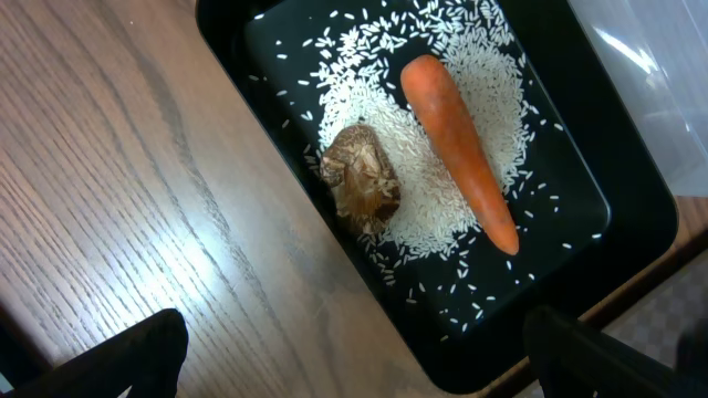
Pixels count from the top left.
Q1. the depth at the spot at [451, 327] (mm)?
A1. 246 millimetres, roughly.

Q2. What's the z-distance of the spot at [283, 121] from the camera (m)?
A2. The depth is 0.224 metres.

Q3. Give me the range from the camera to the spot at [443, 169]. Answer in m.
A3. That's 0.236 metres.

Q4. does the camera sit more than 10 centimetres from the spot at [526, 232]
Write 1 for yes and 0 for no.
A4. 1

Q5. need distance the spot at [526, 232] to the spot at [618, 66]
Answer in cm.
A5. Looks like 12.3 centimetres.

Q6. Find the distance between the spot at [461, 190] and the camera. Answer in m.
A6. Roughly 0.228 metres from the viewpoint.

